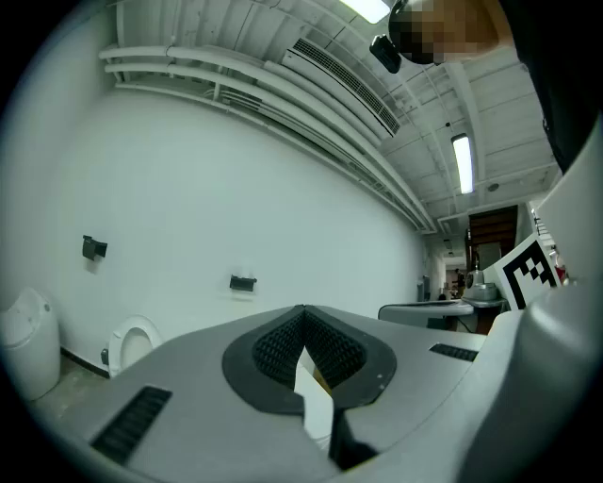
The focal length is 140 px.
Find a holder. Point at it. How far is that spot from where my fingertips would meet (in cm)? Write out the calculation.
Where the fingertips would meet: at (312, 305), depth ≈ 11.0 cm
Holder: at (244, 282), depth ≈ 96.9 cm
Ahead = object depth − fingertip depth = 96.9 − 11.0 = 85.9 cm
Right of the fingertips ≈ -43.0 cm
Down from the fingertips ≈ 25.6 cm
Distance = √(ahead² + right² + down²) = √(85.9² + (-43.0)² + 25.6²) = 99.4 cm
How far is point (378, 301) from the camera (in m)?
1.88
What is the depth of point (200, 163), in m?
0.93
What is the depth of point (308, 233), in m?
1.39
